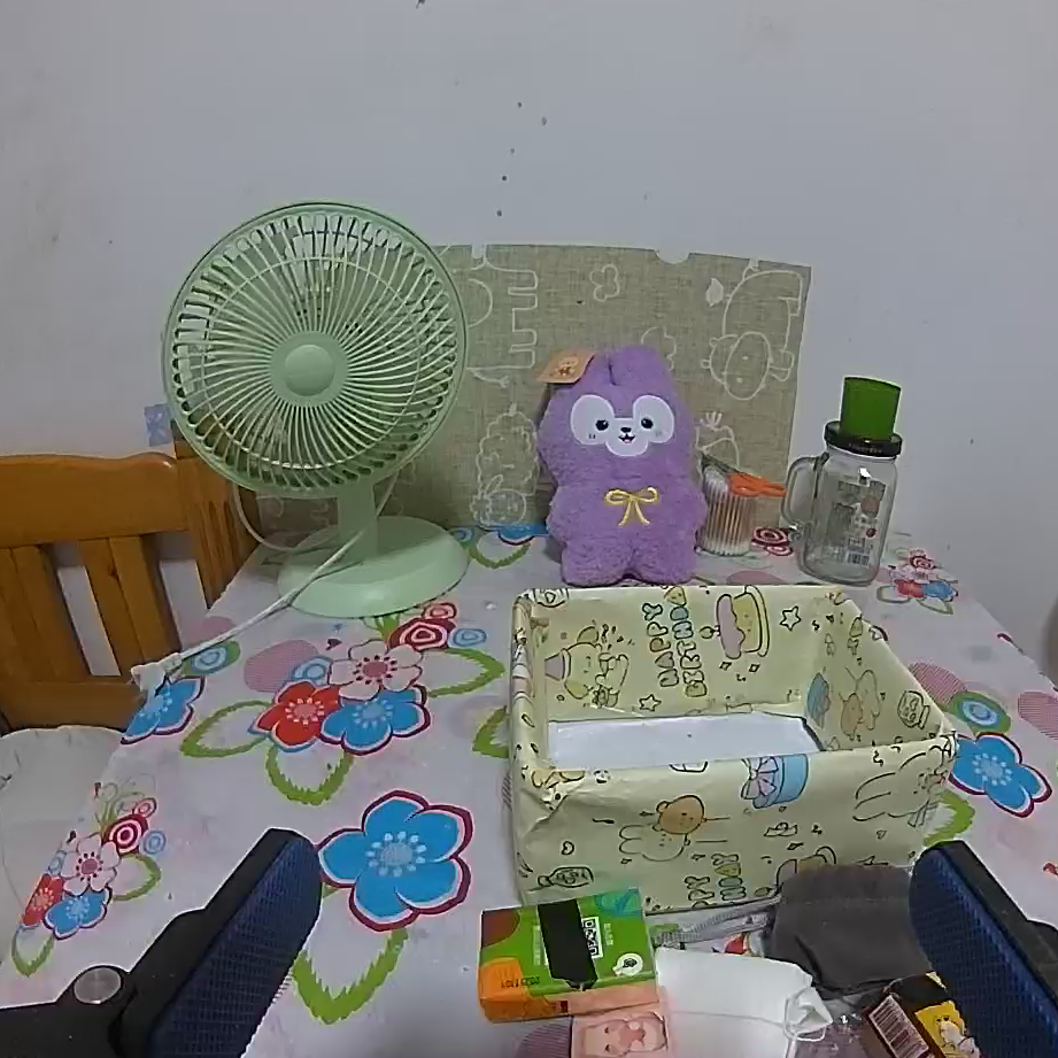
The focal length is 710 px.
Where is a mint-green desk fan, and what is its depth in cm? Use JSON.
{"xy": [314, 340], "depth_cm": 39.6}
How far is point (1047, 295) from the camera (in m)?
0.63
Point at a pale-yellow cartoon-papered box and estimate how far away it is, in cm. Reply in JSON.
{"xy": [716, 833], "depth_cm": 28.1}
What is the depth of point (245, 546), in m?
0.66
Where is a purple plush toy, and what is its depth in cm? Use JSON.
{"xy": [619, 429], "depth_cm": 58.9}
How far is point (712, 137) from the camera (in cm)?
53.8
